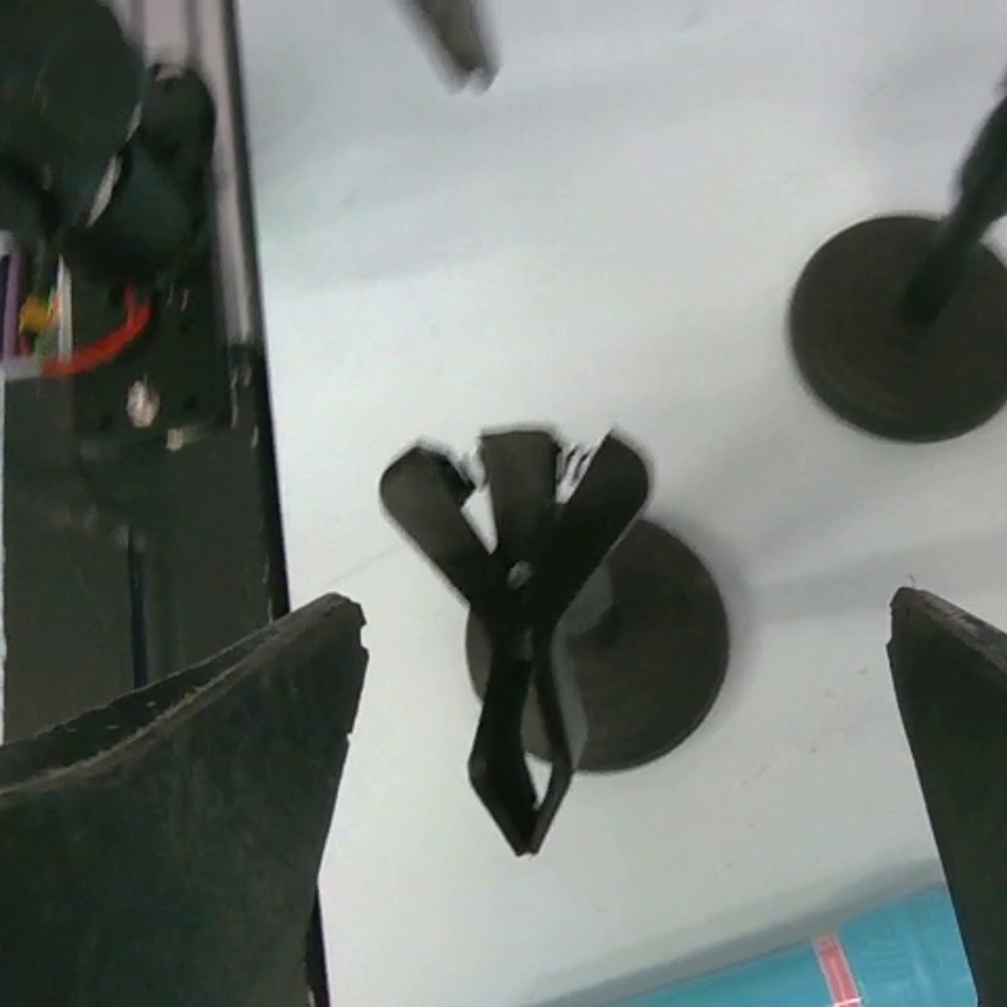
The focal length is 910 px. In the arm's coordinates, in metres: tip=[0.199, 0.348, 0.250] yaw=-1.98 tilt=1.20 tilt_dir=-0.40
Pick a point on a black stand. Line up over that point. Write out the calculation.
Black stand: pixel (907, 313)
Spot straight below the gripper: (641, 724)
Error right in the picture: about 0.118 m
Error up in the picture: about 0.177 m
Picture right, in the arm's axes = (cos(yaw), sin(yaw)) = (cos(-1.98), sin(-1.98)) = (-0.398, -0.917)
Picture up, in the arm's axes = (-sin(yaw), cos(yaw)) = (0.917, -0.398)
Move = error right * picture right + error up * picture up = 0.118 * (-0.398, -0.917) + 0.177 * (0.917, -0.398) = (0.115, -0.179) m
Target = tip + move = (0.199, 0.348) + (0.115, -0.179) = (0.314, 0.169) m
Distance to move = sqrt(0.115^2 + (-0.179)^2) = 0.213 m
Lined up before moving (within 0.02 m)? 0.213 >= 0.02, so no
